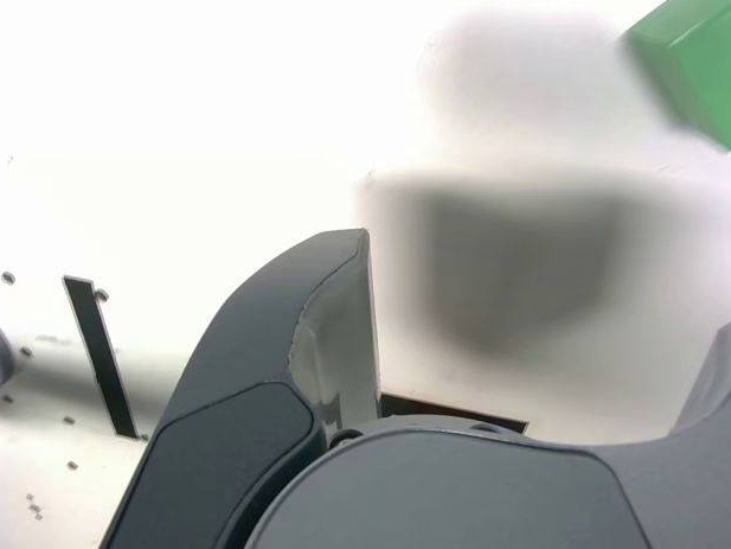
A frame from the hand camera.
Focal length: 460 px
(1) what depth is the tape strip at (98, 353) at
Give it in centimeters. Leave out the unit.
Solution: 31.0
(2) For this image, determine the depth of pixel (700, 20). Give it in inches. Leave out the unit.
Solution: 4.9
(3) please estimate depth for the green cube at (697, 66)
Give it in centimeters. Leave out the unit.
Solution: 13.0
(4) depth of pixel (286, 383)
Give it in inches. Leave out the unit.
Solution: 2.9
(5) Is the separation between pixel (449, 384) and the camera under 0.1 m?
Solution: No
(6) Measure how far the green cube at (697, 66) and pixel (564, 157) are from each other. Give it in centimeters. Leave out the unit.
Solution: 6.0
